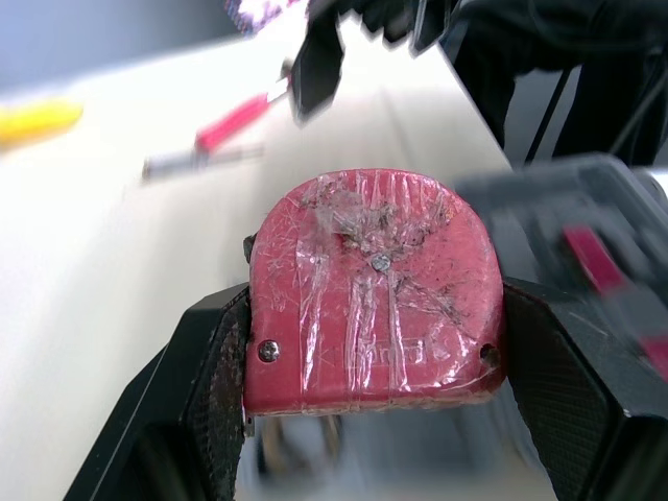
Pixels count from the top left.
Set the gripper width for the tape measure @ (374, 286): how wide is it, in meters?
about 0.055 m
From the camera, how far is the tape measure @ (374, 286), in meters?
about 0.089 m
